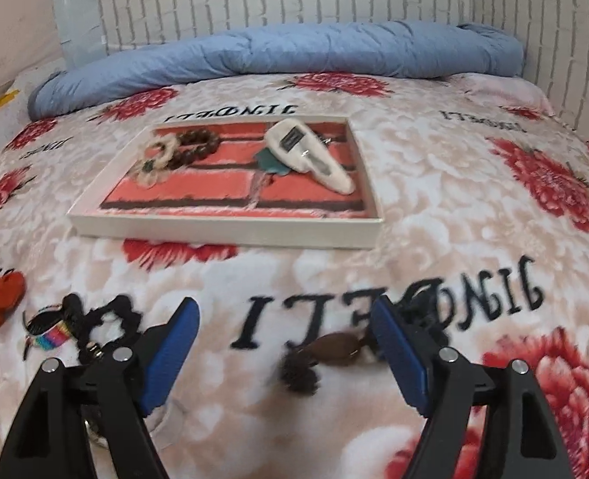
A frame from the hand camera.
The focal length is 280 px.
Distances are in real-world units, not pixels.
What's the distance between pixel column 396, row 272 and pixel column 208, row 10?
50.9 inches
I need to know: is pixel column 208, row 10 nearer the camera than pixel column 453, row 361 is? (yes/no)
no
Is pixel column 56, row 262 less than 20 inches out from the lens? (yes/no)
yes
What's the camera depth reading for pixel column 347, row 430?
5.2 inches
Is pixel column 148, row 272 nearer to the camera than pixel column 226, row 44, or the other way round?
pixel column 148, row 272
